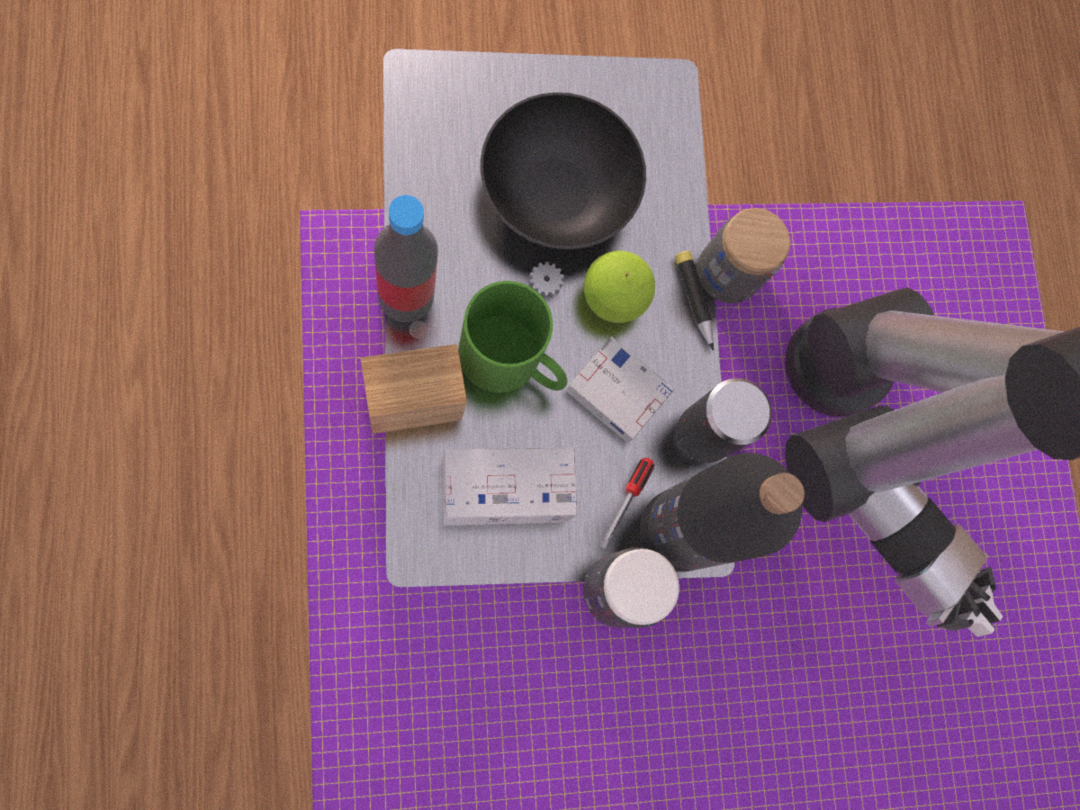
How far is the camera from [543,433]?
1097mm

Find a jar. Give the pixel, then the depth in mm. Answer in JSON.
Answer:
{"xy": [743, 256], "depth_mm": 1054}

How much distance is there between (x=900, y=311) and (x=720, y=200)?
1.215m

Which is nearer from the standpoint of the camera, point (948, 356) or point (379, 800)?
point (948, 356)

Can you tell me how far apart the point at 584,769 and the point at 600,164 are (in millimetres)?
645

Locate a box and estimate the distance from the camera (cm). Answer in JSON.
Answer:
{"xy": [619, 390], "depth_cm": 109.0}

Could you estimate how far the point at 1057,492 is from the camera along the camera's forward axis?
3.799 ft

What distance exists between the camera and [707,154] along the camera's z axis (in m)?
2.196

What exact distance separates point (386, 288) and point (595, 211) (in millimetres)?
272

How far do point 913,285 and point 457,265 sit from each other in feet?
1.718

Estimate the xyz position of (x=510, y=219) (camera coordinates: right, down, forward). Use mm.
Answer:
(-32, -200, 1114)

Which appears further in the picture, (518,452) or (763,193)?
(763,193)

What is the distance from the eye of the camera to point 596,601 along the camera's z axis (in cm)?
99.9

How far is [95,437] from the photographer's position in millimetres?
1914

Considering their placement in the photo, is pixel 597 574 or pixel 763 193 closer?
pixel 597 574

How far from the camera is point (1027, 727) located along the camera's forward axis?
3.599 feet

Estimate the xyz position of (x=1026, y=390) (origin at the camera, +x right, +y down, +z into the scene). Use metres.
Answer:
(0.363, -0.011, 0.773)

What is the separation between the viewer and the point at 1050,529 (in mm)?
1148

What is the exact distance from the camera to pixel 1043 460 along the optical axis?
1.164 metres
